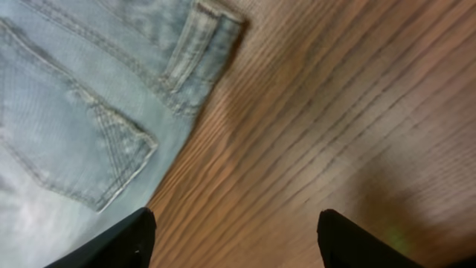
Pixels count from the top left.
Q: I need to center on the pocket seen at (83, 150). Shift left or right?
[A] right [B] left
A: B
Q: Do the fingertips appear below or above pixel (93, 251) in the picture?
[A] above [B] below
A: A
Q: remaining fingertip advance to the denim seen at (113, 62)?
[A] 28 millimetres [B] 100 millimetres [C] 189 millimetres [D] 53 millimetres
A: B
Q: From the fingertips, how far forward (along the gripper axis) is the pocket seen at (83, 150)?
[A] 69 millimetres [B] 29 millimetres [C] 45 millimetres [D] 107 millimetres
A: D
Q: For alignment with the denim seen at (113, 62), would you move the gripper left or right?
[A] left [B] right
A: A
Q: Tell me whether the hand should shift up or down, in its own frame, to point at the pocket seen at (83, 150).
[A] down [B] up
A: A
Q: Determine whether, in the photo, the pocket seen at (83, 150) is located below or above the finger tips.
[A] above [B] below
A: A
